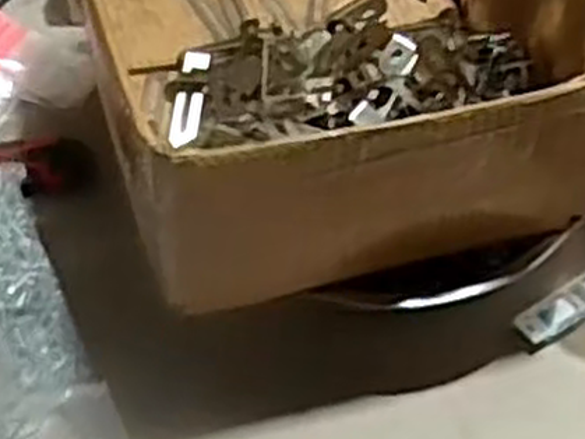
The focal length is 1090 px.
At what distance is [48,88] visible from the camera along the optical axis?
770mm

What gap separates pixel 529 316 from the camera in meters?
0.64

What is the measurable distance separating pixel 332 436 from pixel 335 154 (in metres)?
0.18

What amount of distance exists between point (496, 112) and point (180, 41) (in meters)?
0.26

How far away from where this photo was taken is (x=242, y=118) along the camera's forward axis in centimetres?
61.5

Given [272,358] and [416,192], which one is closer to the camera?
[416,192]

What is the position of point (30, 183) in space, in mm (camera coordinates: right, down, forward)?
(-170, -23, 703)

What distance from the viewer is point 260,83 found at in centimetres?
62.8

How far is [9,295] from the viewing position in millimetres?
611

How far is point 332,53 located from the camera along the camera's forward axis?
0.64 meters

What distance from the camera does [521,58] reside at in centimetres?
63.2

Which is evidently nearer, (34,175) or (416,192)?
(416,192)

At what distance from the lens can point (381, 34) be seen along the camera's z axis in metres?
0.64

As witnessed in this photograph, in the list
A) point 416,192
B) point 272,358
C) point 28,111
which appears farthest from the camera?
point 28,111

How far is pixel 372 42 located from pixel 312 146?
16.3 cm

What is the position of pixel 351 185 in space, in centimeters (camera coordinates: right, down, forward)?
(2.8, -1.6, 51.9)

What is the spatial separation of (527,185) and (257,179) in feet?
0.52

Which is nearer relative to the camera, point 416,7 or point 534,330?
point 534,330

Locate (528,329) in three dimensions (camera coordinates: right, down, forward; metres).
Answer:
(0.138, 0.064, 0.641)

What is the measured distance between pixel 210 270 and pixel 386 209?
93 millimetres

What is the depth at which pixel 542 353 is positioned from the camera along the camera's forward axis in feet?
2.11

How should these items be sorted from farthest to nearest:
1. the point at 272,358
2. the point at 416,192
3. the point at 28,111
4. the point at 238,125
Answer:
the point at 28,111, the point at 272,358, the point at 238,125, the point at 416,192

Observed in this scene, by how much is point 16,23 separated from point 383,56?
12.14 inches
